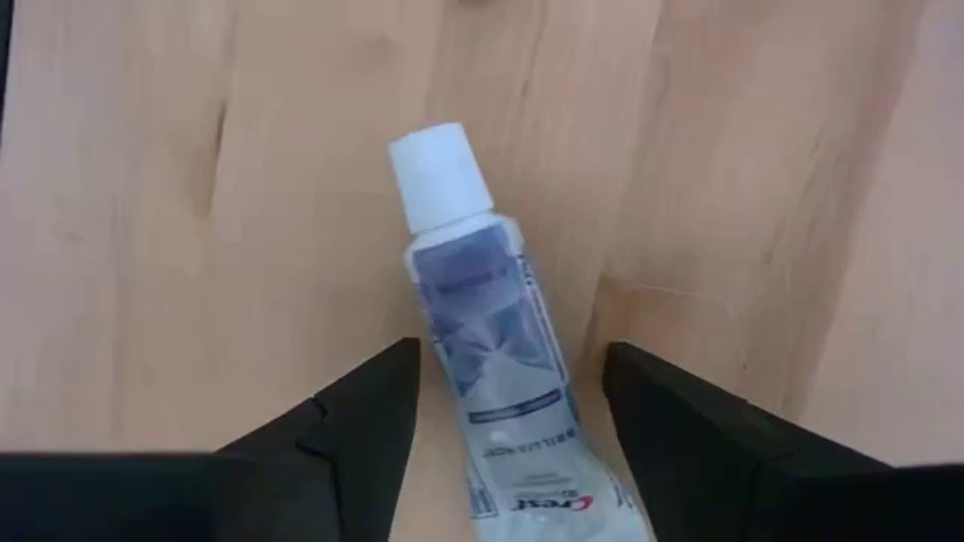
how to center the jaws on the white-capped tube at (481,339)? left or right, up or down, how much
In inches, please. left: 0.4 inches; up: 0.5 inches
